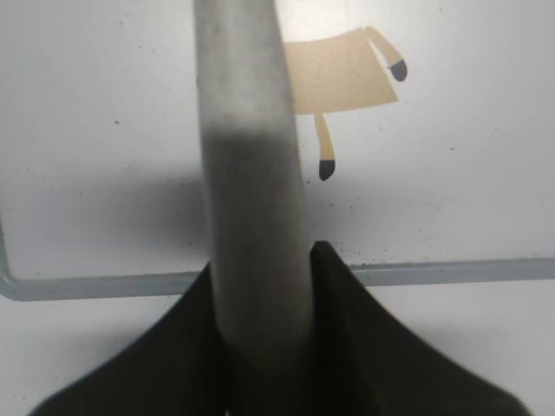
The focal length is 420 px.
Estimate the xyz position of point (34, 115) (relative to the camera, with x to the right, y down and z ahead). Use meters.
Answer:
(-0.079, -0.025, 0.138)

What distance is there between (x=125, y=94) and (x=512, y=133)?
4.68 inches

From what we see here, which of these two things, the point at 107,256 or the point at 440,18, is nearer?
the point at 440,18

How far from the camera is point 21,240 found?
0.15 m

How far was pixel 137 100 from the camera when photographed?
13.4cm

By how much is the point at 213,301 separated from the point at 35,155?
8.8 cm

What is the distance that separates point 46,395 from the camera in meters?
0.16

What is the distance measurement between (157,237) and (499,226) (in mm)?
111

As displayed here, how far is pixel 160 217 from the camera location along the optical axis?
0.465ft

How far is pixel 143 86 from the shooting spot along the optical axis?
5.24 inches

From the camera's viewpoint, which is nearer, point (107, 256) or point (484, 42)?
point (484, 42)

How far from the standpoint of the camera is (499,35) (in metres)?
0.12

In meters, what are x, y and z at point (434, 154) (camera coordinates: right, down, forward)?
(0.048, -0.012, 0.132)

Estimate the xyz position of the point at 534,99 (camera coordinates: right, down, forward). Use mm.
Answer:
(75, -27, 127)

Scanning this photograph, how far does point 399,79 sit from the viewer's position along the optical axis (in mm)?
128

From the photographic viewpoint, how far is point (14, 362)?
161 millimetres

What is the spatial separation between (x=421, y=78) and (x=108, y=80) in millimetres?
95

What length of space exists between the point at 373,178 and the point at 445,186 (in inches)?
0.88

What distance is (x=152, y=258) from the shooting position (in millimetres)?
144

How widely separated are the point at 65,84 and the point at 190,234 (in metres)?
0.06
